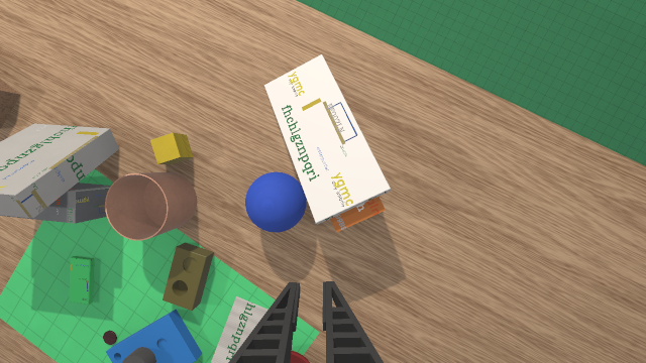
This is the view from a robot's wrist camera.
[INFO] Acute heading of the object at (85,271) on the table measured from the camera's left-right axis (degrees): 85 deg
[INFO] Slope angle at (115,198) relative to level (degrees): 90 deg
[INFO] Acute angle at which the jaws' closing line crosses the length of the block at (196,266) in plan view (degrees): 72 deg
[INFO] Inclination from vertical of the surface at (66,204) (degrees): 90 deg
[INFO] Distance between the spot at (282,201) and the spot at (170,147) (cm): 16.7 cm
